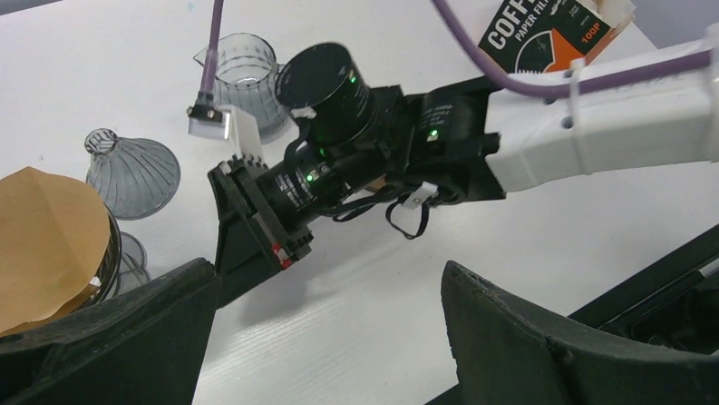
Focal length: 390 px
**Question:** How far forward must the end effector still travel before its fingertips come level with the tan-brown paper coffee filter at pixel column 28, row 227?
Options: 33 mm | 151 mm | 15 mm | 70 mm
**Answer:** 70 mm

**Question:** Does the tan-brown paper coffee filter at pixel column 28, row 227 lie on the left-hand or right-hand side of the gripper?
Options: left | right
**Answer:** left

